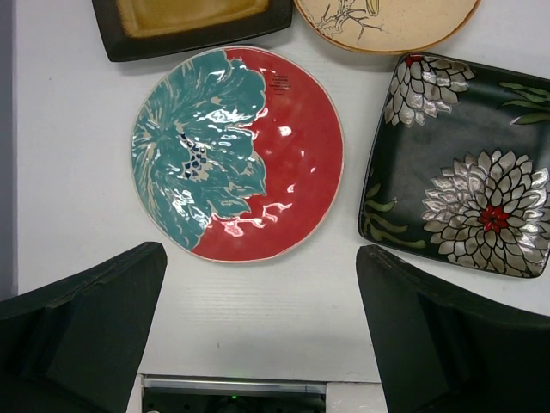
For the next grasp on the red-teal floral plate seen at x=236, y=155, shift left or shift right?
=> left
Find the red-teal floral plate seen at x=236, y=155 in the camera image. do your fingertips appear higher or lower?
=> lower
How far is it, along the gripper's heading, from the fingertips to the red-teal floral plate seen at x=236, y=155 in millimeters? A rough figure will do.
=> around 183mm
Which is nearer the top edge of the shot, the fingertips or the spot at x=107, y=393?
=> the fingertips
